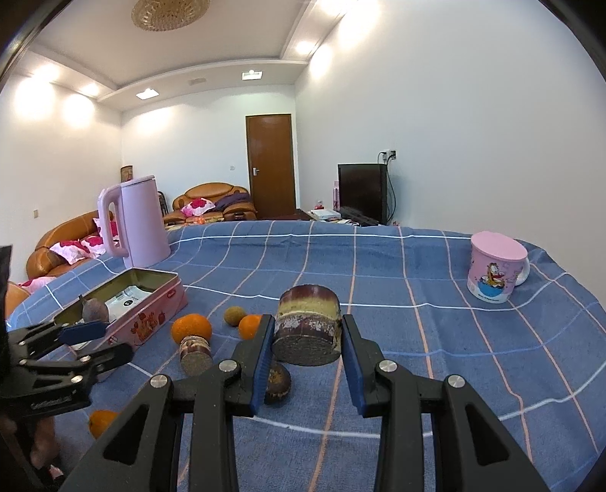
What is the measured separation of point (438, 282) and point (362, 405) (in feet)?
1.113

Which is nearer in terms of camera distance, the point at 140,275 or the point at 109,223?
the point at 140,275

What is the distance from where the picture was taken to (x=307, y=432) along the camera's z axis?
0.437 ft

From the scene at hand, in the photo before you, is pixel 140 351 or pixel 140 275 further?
pixel 140 275

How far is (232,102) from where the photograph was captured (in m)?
3.691

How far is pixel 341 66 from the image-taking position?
6.467ft

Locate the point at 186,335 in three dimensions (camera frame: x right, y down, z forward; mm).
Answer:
(-122, 92, 209)

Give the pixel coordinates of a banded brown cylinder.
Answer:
(307, 322)

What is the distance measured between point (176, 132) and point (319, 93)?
106.91 inches

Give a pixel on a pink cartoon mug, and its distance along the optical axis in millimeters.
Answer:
[495, 270], 245 millimeters

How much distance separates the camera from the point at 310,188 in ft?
12.328

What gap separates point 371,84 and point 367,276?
1.928 metres

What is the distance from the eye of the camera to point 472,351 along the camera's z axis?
0.607 ft

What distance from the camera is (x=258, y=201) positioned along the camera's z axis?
14.338 feet

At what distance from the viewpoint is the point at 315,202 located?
139.77 inches

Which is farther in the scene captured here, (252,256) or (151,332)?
(252,256)

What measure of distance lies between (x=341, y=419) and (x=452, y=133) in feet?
4.472

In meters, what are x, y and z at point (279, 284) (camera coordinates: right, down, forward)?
(-0.037, 0.060, 0.367)

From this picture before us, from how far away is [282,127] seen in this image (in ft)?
13.460
